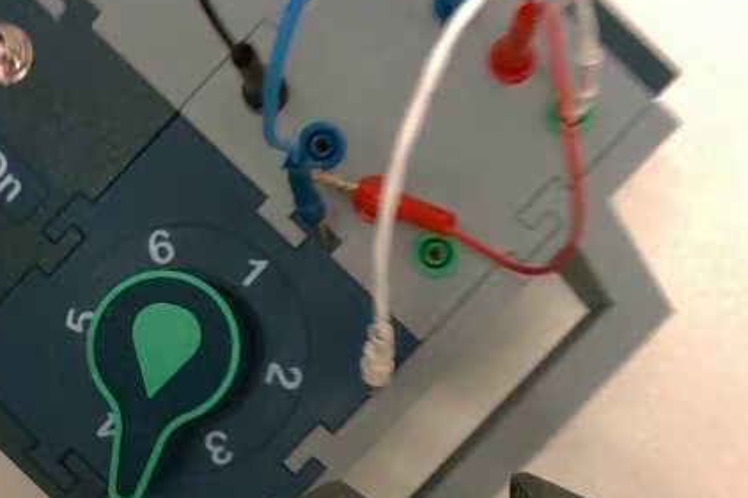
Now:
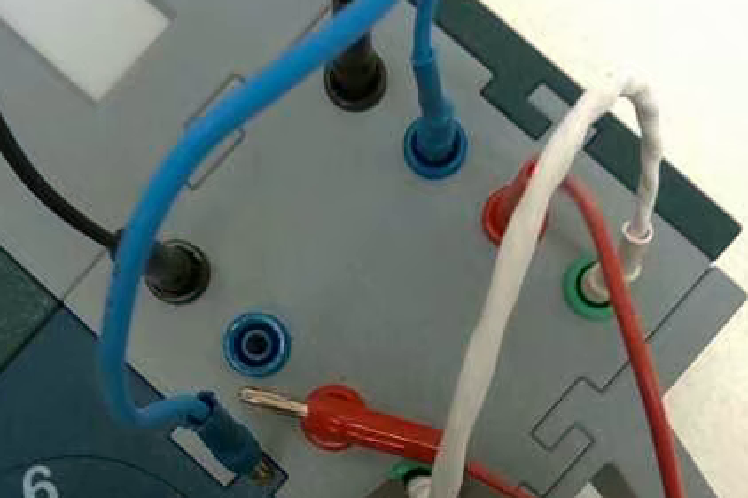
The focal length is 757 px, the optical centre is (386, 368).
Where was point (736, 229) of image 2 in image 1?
[677, 74]
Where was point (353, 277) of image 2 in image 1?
[393, 99]
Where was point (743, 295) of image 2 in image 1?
[680, 121]
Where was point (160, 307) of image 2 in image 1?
[253, 114]
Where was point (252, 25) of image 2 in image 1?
out of view
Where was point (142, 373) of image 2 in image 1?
[237, 164]
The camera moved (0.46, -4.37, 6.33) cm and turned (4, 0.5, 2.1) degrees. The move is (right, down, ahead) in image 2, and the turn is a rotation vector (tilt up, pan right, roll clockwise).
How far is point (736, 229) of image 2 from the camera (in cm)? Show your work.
Same point in image 1: (677, 74)
Lens distortion: small
With the camera's turn undone = (677, 74) rotated by (-4, -0.5, -2.1) degrees = (653, 124)
Disparity in y = 124 - 229 = -105 px
Pixels from centre = 124 - 368 = -244 px
Depth = (focal length · move down - pixels from centre · move ahead) / disparity = (757 · (-4.37) - (-244) · 6.33) / (-105) = (-3308.09 - (-1544.52)) / (-105) = -1763.57 / (-105) = 16.8 cm
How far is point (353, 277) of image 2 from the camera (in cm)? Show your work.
Same point in image 1: (393, 99)
Lens distortion: small
With the camera's turn undone = (393, 99) rotated by (-4, -0.5, -2.1) degrees = (378, 157)
Disparity in y = 157 - 277 = -120 px
Pixels from centre = 157 - 368 = -211 px
Depth = (focal length · move down - pixels from centre · move ahead) / disparity = (757 · (-4.37) - (-211) · 6.33) / (-120) = (-3308.09 - (-1335.63)) / (-120) = -1972.46 / (-120) = 16.4 cm
